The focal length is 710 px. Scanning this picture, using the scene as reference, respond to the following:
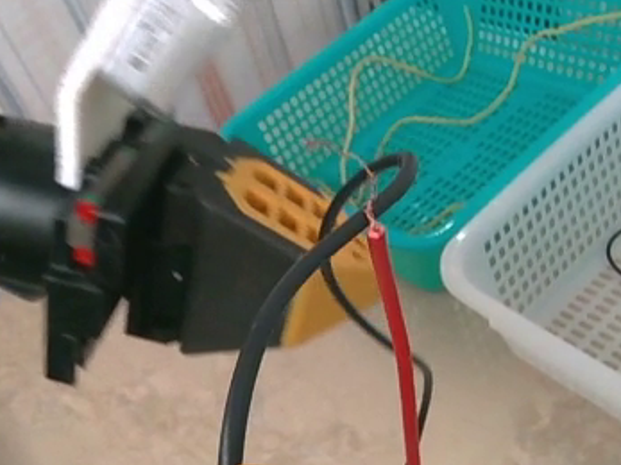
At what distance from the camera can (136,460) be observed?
0.555 meters

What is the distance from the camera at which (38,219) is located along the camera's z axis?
21.1 centimetres

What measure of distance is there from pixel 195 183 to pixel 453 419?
1.210ft

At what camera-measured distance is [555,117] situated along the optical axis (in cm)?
71.1

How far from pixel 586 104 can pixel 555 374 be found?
205 millimetres

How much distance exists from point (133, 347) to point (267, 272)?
45.9 cm

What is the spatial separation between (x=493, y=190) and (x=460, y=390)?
5.87 inches

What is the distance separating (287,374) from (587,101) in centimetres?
31.5

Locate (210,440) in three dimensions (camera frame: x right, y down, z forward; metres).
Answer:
(-0.080, 0.166, 0.552)

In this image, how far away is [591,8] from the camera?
686 mm

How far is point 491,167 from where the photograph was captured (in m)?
0.684

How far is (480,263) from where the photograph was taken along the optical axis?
1.649ft

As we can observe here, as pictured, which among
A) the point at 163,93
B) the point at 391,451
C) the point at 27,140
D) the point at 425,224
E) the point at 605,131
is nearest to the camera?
the point at 163,93

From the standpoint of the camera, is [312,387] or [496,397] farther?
[312,387]

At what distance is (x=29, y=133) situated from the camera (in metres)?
0.225

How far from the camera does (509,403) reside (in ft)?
1.708

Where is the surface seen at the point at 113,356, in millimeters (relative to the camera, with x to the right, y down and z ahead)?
(-183, 116, 637)

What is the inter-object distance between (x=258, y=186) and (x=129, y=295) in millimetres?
55

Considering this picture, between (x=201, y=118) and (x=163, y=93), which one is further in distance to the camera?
(x=201, y=118)

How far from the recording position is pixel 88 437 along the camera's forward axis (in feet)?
1.906

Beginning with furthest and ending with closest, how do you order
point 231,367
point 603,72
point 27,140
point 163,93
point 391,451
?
point 603,72 → point 231,367 → point 391,451 → point 27,140 → point 163,93

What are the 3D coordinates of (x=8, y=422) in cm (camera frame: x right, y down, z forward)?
(-27.6, 17.4, 61.2)

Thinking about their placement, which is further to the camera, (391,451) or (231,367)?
(231,367)
